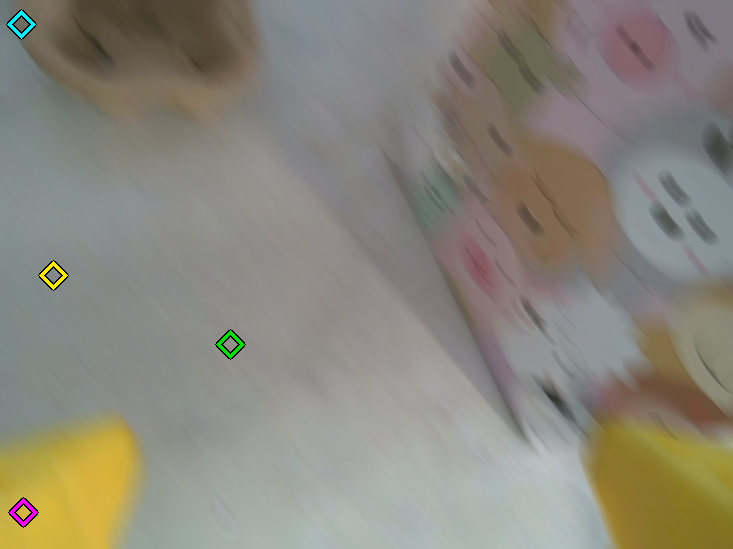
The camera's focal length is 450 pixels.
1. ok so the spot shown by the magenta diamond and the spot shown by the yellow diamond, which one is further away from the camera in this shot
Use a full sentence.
Comparing how far the spot shown by the magenta diamond and the spot shown by the yellow diamond are from the camera, the farther is the spot shown by the yellow diamond.
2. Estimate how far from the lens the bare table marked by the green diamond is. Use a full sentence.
The picture puts the bare table marked by the green diamond at a depth of 0.224m.
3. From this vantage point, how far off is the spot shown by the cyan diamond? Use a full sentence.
The camera depth at the spot shown by the cyan diamond is 0.192m.
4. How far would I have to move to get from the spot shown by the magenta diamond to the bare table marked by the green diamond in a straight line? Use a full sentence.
A straight line from the spot shown by the magenta diamond to the bare table marked by the green diamond would be 0.161m long.
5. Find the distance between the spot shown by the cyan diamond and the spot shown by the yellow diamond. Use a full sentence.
From the spot shown by the cyan diamond to the spot shown by the yellow diamond it is 0.109m.
